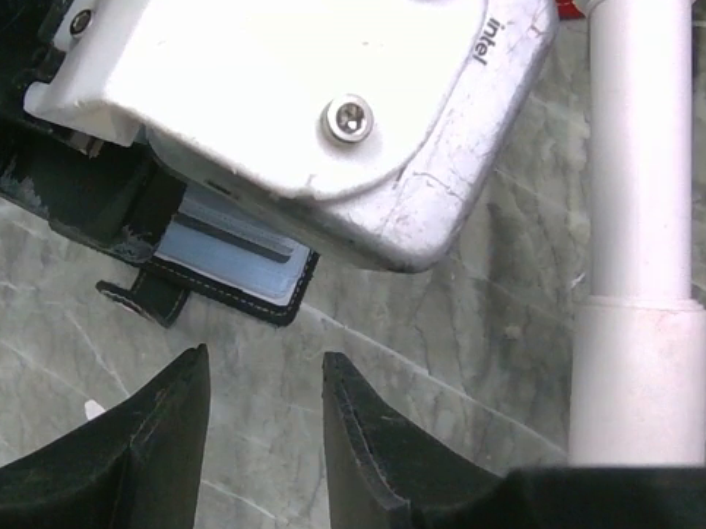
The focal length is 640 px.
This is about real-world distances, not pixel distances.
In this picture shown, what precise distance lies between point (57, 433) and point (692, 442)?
216mm

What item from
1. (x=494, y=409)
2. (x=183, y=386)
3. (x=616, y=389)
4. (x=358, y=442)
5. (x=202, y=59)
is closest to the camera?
(x=202, y=59)

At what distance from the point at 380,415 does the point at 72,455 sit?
0.05 m

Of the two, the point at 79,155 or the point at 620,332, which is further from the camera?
the point at 620,332

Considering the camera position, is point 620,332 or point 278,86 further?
point 620,332

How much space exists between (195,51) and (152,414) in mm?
58

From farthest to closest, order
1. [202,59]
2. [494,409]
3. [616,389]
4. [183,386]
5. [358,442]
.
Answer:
[494,409] → [616,389] → [183,386] → [358,442] → [202,59]

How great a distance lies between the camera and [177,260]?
0.23 meters

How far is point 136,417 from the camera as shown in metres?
0.10

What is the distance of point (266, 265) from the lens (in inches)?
9.10

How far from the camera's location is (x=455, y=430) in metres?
0.23

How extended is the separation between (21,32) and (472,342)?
0.575ft

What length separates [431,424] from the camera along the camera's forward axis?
0.765 ft

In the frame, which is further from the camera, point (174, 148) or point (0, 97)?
point (0, 97)

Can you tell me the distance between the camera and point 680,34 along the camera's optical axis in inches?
7.07

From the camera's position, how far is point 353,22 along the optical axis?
0.07 meters

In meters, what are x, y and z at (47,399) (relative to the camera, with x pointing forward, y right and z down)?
(0.238, -0.122, 0.054)

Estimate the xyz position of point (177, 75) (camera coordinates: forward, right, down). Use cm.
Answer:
(6.9, -1.9, -2.1)

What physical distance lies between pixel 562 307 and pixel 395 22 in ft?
0.59

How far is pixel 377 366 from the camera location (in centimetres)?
23.5

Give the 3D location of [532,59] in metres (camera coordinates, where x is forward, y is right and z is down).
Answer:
(0.080, 0.021, -0.025)

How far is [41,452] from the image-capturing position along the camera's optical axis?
8.3 cm
